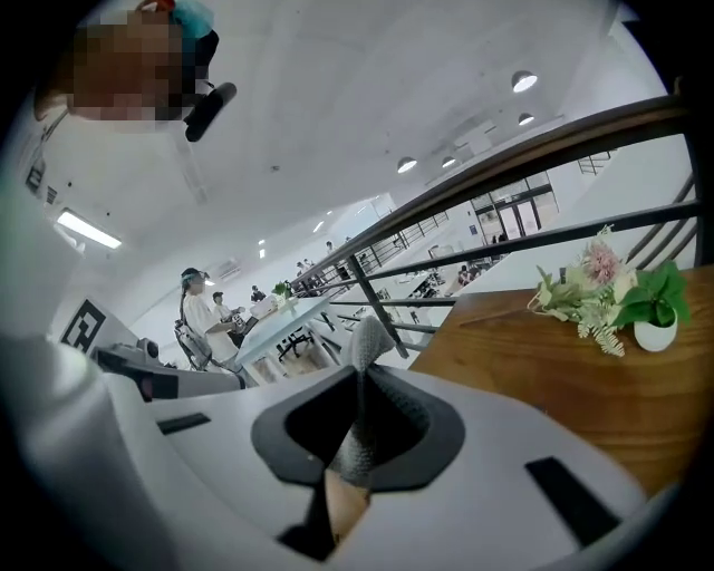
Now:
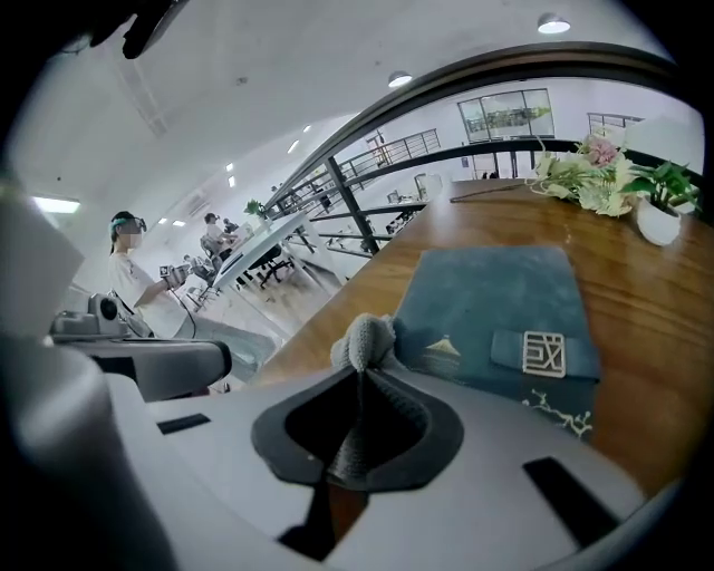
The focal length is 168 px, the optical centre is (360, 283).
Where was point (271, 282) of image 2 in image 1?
[290, 356]
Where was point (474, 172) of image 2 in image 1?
[484, 237]
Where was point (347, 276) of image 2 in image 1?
hidden
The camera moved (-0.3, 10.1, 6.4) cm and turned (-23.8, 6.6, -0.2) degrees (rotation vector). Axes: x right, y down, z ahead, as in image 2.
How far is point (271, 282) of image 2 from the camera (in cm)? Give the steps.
Same point in image 1: (290, 356)
Lens distortion: small
Corrected for the turn = (290, 356) rotated by (23.8, -6.6, 0.2) degrees = (273, 284)
Parallax in x = 273 - 271 = 2 px, too small to triangulate
Estimated depth ≈ 248.4 cm
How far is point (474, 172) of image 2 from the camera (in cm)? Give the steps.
Same point in image 1: (484, 237)
Lens distortion: too large to triangulate
Estimated depth ≈ 440.6 cm
